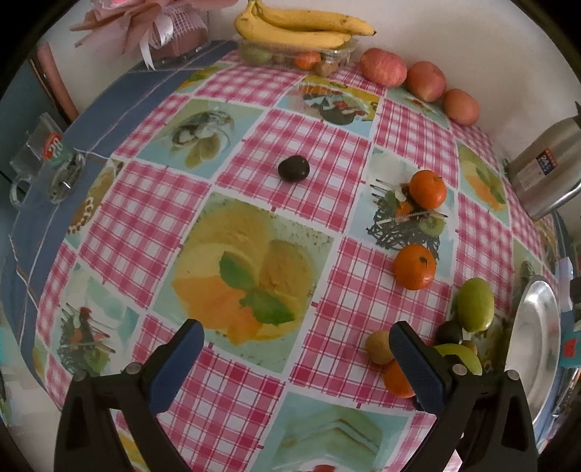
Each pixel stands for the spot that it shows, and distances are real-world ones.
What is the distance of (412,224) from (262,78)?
28.1 cm

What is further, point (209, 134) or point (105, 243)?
point (209, 134)

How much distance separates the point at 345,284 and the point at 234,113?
226mm

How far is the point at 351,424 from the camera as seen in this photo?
13.6 centimetres

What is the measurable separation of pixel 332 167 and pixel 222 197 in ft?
0.35

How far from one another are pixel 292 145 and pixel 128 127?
0.24m

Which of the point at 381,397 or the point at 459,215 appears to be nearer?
the point at 381,397

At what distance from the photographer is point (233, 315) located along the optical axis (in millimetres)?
157

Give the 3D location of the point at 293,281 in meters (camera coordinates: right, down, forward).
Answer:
(0.000, 0.020, 0.169)

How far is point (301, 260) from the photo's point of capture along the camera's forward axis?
17.4 cm

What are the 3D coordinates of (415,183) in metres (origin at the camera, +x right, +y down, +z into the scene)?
(0.116, -0.069, 0.183)

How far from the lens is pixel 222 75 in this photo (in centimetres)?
24.5

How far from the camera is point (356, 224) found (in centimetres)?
18.8

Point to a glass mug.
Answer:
[39, 159]

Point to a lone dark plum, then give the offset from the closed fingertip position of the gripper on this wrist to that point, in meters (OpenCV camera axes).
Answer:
(293, 167), offset (-0.001, -0.109, 0.049)

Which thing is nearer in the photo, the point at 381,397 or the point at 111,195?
the point at 381,397

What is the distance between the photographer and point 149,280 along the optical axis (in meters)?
0.16

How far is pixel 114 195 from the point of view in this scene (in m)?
0.18

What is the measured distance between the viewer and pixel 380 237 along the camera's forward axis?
18.6 centimetres
